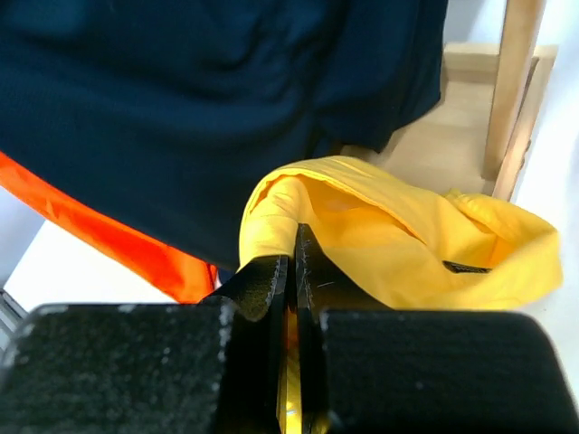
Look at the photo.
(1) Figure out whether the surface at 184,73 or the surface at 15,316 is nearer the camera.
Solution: the surface at 184,73
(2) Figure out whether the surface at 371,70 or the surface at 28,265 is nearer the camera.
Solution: the surface at 371,70
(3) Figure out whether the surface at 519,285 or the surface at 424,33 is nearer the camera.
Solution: the surface at 519,285
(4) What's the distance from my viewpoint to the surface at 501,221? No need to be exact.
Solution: 302 millimetres
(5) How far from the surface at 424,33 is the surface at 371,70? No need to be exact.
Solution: 95 millimetres
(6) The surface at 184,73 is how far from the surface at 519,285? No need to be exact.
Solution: 294 millimetres
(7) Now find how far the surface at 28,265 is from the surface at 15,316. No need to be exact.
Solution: 99 millimetres
